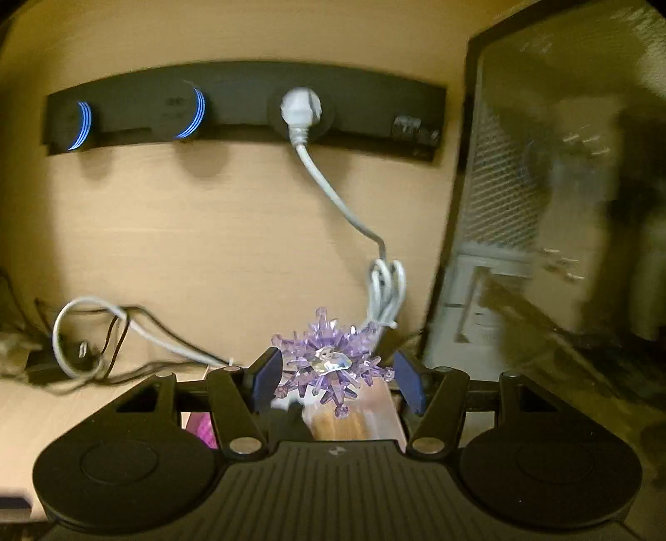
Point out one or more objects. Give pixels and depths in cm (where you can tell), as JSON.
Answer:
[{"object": "glass-sided computer case", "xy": [554, 217]}, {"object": "black power strip", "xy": [250, 108], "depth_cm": 25.6}, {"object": "purple crystal snowflake", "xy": [331, 362], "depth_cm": 14.3}]

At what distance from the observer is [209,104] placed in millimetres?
251

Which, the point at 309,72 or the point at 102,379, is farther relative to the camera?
the point at 102,379

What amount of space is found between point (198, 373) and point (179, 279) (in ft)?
0.440

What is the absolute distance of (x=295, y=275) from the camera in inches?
13.46

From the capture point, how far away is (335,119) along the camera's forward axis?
26.7cm

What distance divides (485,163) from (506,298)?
0.116 meters

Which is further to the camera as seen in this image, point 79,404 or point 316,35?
point 79,404

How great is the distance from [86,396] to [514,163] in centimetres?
53.1

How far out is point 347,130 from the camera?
272 mm

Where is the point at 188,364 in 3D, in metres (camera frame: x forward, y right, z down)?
(0.379, -0.196, 0.114)

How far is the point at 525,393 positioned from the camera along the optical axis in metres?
0.075

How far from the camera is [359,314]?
0.364 metres

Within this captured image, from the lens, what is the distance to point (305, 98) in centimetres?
22.0

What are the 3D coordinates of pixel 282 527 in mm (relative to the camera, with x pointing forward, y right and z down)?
(36, -8, 37)

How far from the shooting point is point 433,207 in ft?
1.057

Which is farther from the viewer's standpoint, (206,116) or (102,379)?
(102,379)

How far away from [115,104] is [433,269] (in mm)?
408
